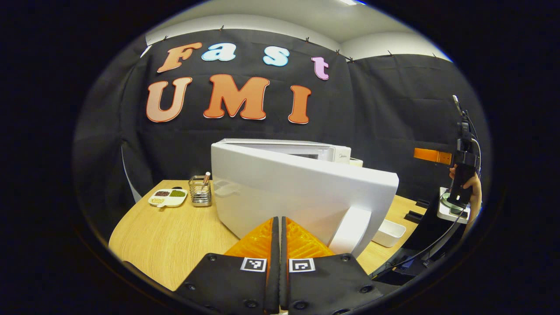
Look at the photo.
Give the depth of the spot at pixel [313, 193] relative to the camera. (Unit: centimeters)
12.7 centimeters.
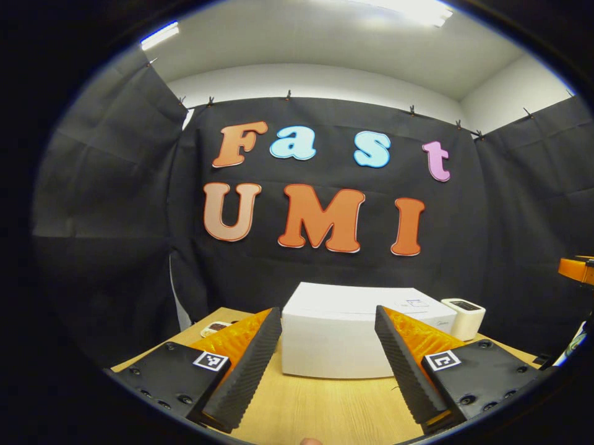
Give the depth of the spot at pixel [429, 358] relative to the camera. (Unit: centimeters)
5.4 centimeters.
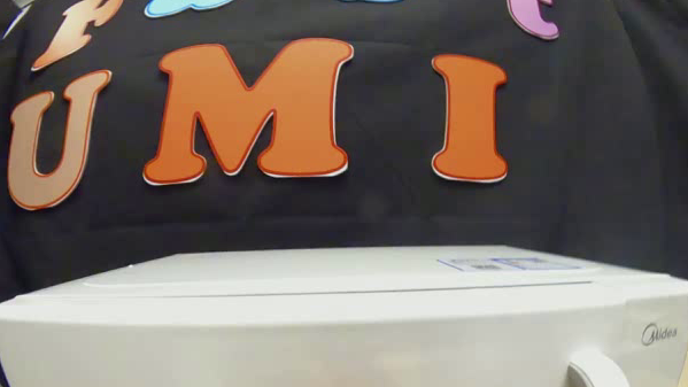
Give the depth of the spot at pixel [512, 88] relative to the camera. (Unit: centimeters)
72.0 centimeters.
